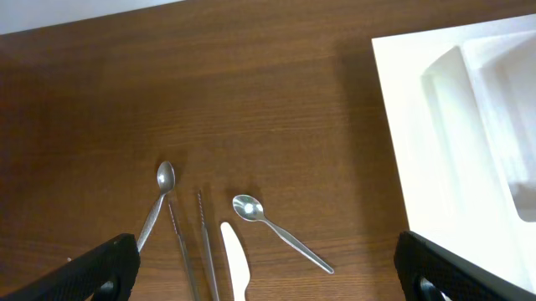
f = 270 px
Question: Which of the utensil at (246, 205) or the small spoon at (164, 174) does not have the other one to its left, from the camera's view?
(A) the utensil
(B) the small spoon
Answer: B

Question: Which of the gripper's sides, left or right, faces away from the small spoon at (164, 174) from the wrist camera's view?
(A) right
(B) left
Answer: A

